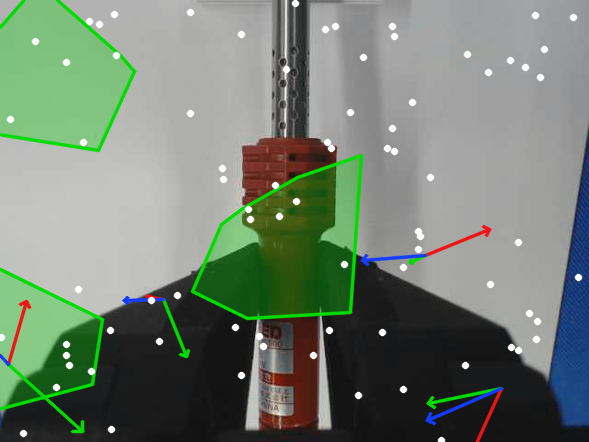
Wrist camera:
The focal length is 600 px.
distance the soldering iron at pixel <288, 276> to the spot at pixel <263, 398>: 0.033 metres
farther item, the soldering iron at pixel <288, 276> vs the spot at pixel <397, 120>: the spot at pixel <397, 120>
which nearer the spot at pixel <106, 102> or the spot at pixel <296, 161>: the spot at pixel <296, 161>
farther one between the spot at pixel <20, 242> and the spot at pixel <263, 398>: the spot at pixel <20, 242>
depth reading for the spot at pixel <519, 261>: 0.237 metres
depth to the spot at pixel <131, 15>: 0.185 metres
